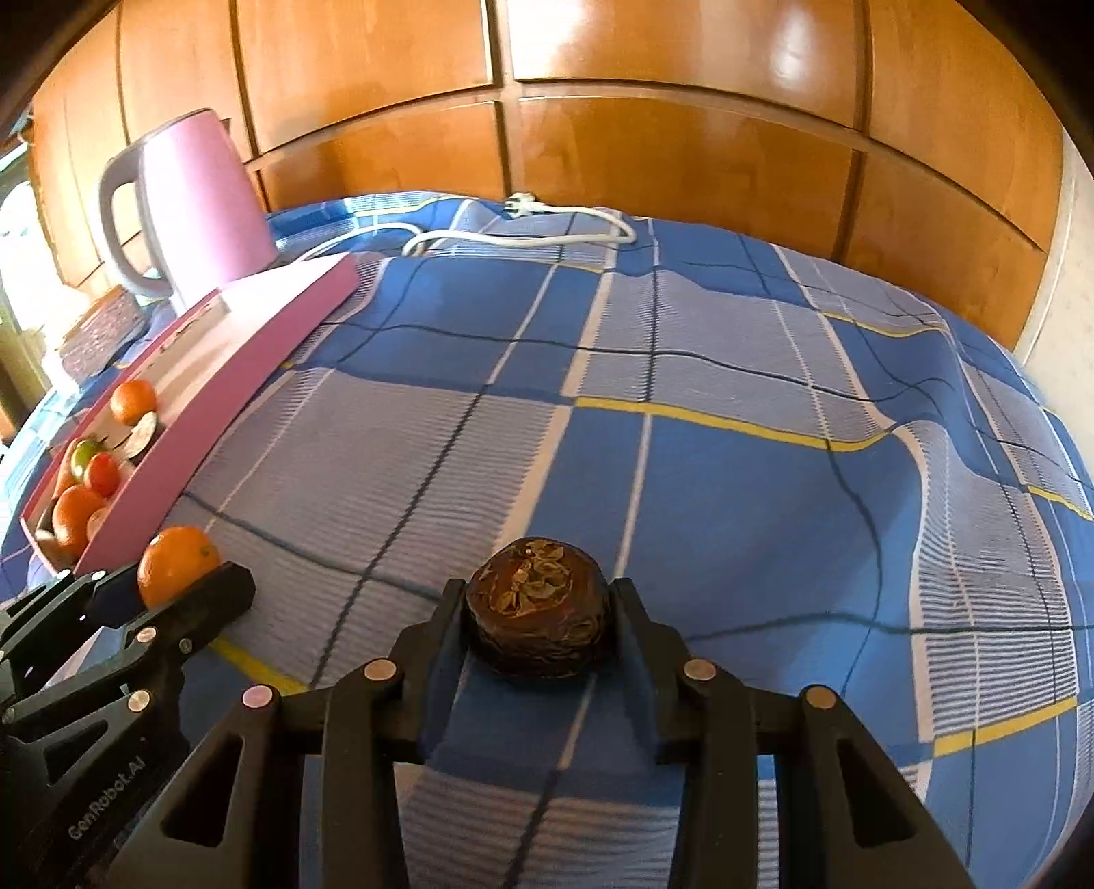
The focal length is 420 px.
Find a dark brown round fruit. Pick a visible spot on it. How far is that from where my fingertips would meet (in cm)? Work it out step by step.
Where the fingertips would meet: pixel (540, 591), depth ≈ 12.9 cm
Dark brown round fruit: pixel (537, 626), depth ≈ 9.8 cm
Ahead = object depth − fingertip depth = 9.8 − 12.9 = -3.1 cm
Right of the fingertips ≈ -0.1 cm
Down from the fingertips ≈ 0.0 cm
Distance = √(ahead² + right² + down²) = √((-3.1)² + (-0.1)² + 0.0²) = 3.1 cm
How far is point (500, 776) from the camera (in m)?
0.089
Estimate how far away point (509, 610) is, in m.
0.102
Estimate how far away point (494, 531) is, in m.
0.145
